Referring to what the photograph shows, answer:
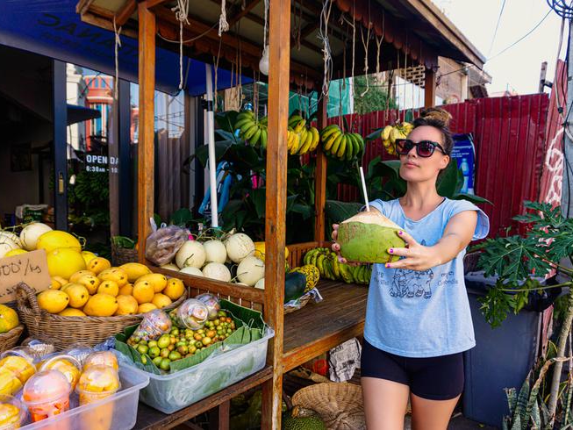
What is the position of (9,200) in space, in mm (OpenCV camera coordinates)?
(-5312, -276, 7424)

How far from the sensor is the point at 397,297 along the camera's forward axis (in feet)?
5.63

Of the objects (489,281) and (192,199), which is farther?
(192,199)

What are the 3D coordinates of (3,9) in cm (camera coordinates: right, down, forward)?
(-176, -128, 240)

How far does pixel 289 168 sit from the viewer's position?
4105 mm

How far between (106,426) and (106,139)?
14.4 feet

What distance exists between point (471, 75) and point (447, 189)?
13859mm

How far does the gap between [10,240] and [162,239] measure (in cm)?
73

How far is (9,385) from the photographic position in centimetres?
111

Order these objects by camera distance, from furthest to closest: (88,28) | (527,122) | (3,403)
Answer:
1. (527,122)
2. (88,28)
3. (3,403)

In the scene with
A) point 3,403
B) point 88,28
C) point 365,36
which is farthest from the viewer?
point 365,36

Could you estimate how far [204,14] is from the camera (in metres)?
2.60

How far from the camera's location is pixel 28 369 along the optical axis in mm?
1182

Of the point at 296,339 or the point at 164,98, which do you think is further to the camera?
the point at 164,98

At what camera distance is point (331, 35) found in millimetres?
3241

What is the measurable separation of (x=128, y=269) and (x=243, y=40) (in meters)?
1.98

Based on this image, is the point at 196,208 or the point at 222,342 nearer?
the point at 222,342

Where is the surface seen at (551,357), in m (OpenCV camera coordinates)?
(1.87, 1.01, 2.88)

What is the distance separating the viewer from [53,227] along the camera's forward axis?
192 inches

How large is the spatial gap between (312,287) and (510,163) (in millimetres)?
3649

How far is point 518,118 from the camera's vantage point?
4946 mm

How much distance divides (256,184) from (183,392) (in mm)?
3966

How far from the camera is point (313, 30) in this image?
300 cm
